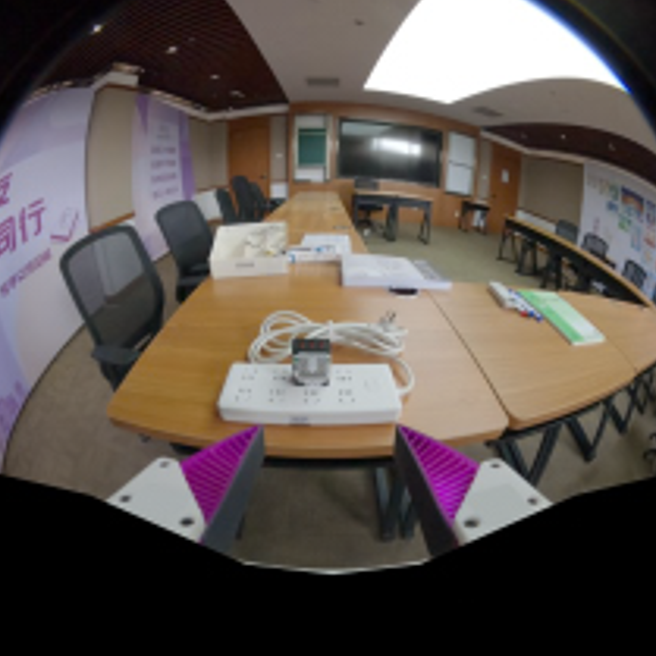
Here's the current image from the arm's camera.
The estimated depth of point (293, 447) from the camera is 0.29m.
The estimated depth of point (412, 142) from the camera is 4.63m.
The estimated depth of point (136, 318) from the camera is 0.96m.
